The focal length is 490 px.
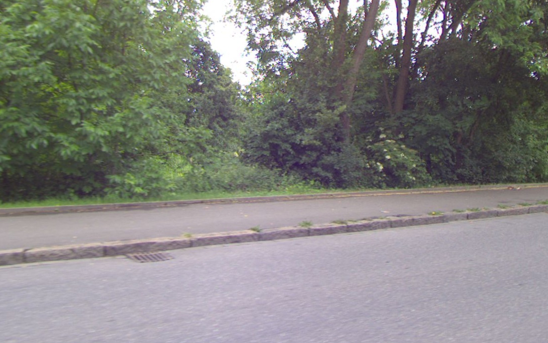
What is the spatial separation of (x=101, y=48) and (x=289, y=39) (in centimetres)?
859

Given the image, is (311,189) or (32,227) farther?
(311,189)

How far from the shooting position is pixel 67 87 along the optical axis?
11.3m

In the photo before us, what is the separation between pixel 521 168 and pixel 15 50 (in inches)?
655

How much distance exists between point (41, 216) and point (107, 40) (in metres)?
5.26

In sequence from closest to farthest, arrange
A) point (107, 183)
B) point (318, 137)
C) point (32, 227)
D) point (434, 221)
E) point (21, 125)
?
point (32, 227) < point (21, 125) < point (434, 221) < point (107, 183) < point (318, 137)

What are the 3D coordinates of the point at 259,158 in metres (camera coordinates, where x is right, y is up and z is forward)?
(-0.41, 0.34, 13.80)

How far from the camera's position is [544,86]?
15093 mm

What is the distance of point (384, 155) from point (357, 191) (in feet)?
8.87

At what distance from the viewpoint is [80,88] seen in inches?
408

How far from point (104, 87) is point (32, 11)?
2.16 meters

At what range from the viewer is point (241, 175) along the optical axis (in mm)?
12459

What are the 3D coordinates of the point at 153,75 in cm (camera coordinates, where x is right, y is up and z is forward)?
(-251, 191, 1003)

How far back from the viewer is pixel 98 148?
1001 centimetres

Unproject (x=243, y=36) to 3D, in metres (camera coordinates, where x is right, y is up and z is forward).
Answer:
(-1.00, 4.18, 15.72)

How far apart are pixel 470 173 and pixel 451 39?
15.4 feet

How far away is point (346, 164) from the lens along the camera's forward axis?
13.4 m

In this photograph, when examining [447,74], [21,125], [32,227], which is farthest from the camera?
[447,74]

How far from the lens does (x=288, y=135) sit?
1353cm

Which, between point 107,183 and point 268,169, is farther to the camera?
point 268,169

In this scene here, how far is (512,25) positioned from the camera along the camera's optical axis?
13332 millimetres

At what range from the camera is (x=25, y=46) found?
8.75 metres
